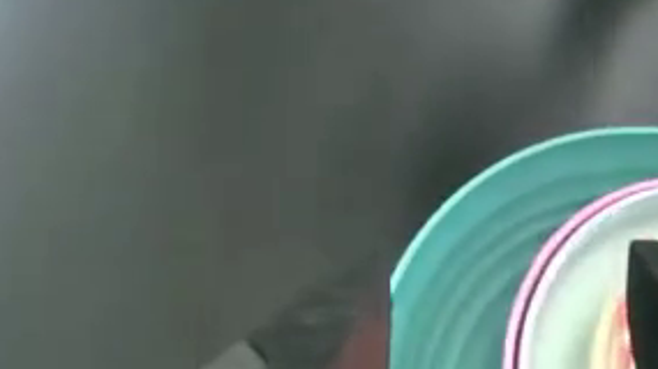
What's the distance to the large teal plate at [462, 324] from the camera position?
25.0 cm
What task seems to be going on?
The gripper seems to be handling dishes or something on them, though the exact task isn't clear.
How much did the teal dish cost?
Can't tell from the photo.
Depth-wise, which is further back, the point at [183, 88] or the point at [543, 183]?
the point at [183, 88]
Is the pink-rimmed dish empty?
No, something reddish and yellowish is in it.
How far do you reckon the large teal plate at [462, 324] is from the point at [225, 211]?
10.5 cm
